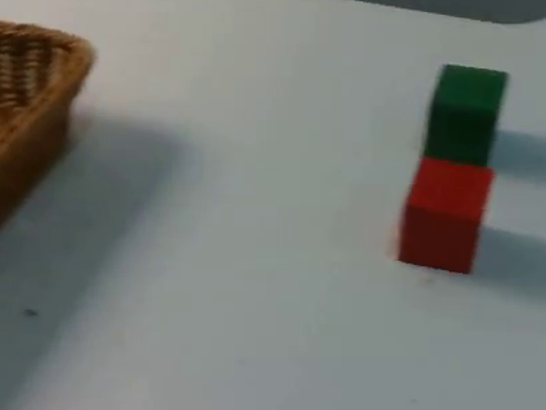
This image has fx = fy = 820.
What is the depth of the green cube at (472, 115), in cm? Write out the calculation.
True span: about 4.5 cm
Edges: (432, 106), (496, 121)
Apparent span = sqrt((496 - 432)^2 + (121 - 106)^2) = 66 px
Depth = focal length * true span / apparent span = 820 * 4.5 / 66 = 55.9 cm
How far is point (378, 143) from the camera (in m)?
0.624
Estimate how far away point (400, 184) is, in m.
0.592
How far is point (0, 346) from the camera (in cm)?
49.5
